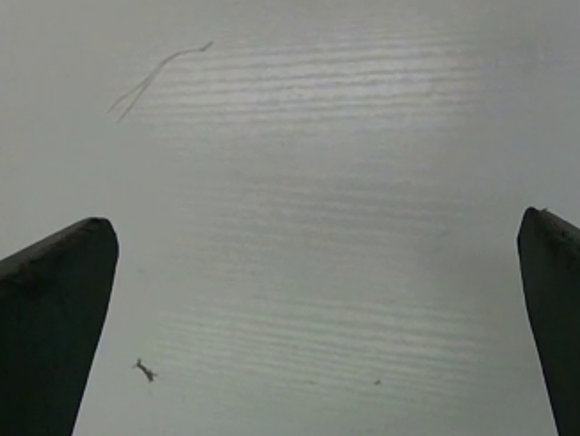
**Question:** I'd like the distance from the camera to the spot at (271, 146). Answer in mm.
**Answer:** About 311 mm.

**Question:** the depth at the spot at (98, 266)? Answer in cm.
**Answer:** Looks like 14.4 cm.

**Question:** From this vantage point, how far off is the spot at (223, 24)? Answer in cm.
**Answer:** Roughly 31.5 cm from the viewpoint.

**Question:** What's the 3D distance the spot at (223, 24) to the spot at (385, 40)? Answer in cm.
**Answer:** Looks like 7.7 cm.

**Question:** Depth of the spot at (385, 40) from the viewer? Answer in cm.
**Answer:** 28.6 cm.

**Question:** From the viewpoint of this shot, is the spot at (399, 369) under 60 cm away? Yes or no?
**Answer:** yes

